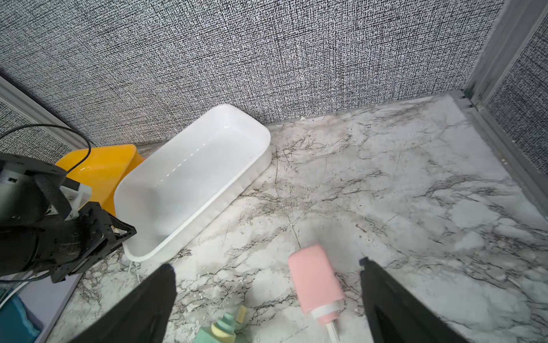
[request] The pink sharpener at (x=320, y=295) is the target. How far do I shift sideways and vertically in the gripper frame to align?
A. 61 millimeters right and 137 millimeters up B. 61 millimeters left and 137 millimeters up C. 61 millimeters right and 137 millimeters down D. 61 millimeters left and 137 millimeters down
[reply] C.
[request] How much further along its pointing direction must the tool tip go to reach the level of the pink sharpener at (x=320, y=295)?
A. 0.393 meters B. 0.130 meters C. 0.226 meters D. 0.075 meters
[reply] D.
